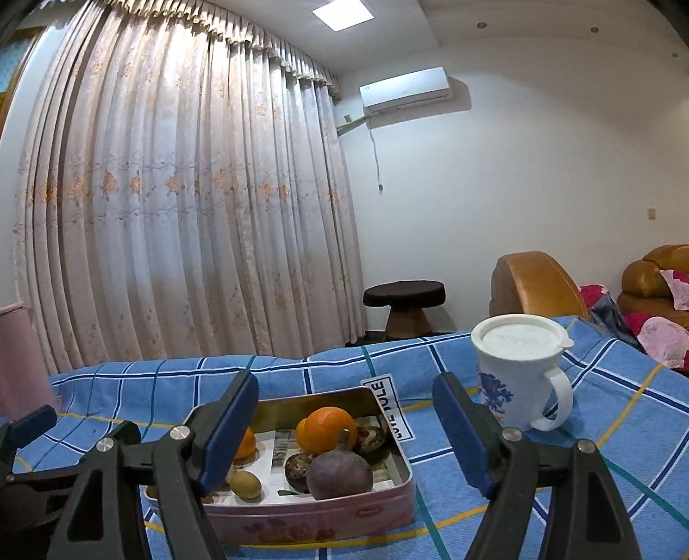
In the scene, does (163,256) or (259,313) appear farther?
(259,313)

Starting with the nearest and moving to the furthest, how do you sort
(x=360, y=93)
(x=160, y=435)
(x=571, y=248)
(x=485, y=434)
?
(x=485, y=434)
(x=160, y=435)
(x=571, y=248)
(x=360, y=93)

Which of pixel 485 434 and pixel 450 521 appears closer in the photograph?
pixel 485 434

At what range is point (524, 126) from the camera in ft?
5.992

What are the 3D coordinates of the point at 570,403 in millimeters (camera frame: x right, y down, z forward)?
(193, 100, 167)

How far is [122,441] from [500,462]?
172 millimetres

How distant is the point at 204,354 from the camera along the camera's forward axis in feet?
4.137

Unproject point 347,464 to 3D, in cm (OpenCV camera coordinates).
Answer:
(0.2, 12.7, 16.6)

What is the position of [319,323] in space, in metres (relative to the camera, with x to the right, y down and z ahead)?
(-0.189, 0.331, 2.145)

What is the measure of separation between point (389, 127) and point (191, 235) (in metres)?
2.012

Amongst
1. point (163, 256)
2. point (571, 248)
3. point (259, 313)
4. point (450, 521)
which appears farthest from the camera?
point (571, 248)

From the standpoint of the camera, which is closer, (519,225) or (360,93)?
(519,225)

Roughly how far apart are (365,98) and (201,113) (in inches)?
62.49

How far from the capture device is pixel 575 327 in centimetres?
27.7

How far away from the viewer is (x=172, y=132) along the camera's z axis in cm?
107.5

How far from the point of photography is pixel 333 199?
234.7 cm

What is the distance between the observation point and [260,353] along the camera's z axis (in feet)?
5.035

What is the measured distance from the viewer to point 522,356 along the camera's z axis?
195mm

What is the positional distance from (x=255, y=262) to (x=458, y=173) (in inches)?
70.87

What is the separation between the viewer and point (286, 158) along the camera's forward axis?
6.074 ft

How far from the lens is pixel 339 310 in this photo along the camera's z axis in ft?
7.668

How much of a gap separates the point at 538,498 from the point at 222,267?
1.451 meters

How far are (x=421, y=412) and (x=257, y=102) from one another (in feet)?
6.561
